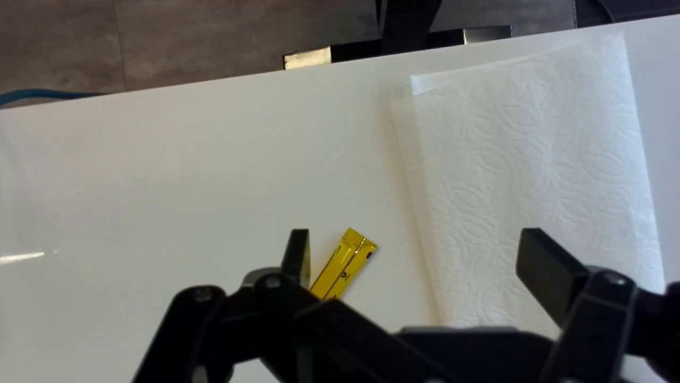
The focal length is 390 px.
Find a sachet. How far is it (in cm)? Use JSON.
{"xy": [346, 261], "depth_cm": 32.7}
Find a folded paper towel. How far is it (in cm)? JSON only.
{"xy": [531, 176], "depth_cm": 30.3}
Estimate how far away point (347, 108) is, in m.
0.33
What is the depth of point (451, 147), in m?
0.31
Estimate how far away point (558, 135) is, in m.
0.30
